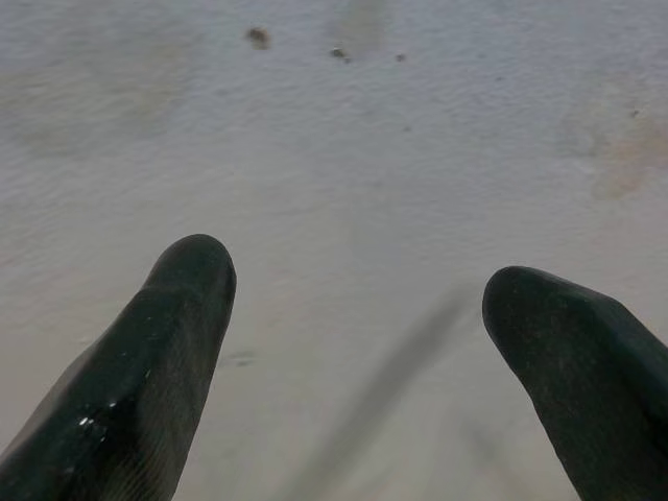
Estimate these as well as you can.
### Pixel (605,390) and pixel (332,347): how much farther off is the second one? Tell me briefly.
Pixel (332,347) is 20.2 cm farther back.

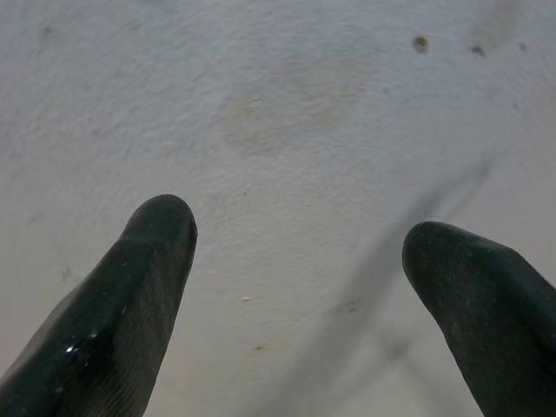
### Pixel (181,98) and pixel (327,350): how much farther off is the second one? Tell me briefly.
Pixel (327,350) is 13.2 cm farther back.

